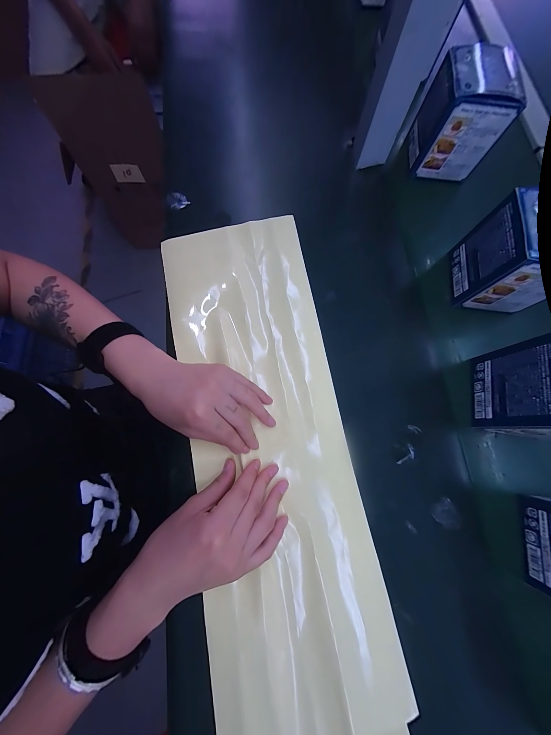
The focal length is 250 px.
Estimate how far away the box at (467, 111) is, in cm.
32.0
